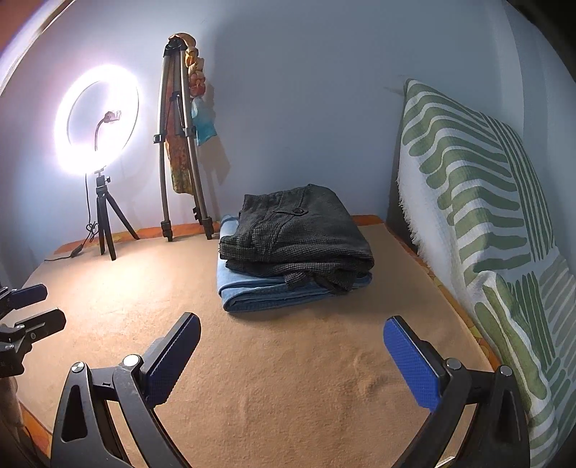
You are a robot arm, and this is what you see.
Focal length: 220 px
In camera coordinates, the point at [450, 345] has a depth of 0.234 m.
The striped pillow at [478, 215] lies at roughly 0.295 m from the camera.
Judging by eye, the point at [342, 367] is 0.232 m from the camera.
The camera's distance to the point at [410, 198] comes out to 0.456 m.
The distance from the point at [342, 367] to the striped pillow at [478, 215] is 0.352 m.
The z-distance from the camera to the point at [442, 361] is 0.063 m.
